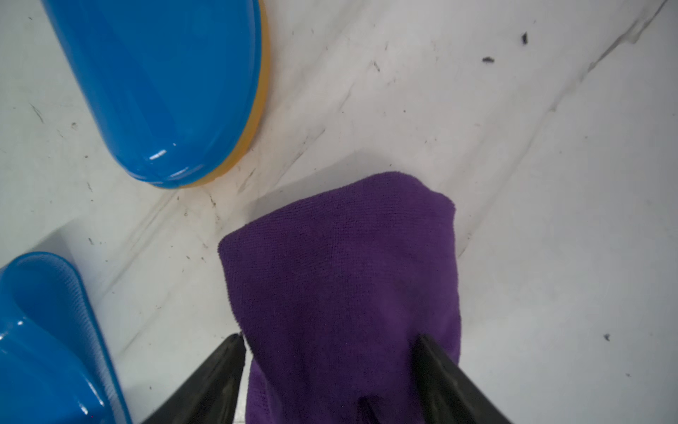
distance from camera to point (465, 158)?

4.9 in

Which one is more in the foreground, point (158, 224) or point (316, 278)?

point (316, 278)

How far is point (66, 221) from where the picture was taken?

5.9 in

distance from camera to point (126, 139)?

4.1 in

what is distance of point (257, 191) to the camera

5.4 in

please estimate depth for point (400, 157)

5.0 in

Next, the distance between point (126, 139) and point (257, 191).

2.4 in

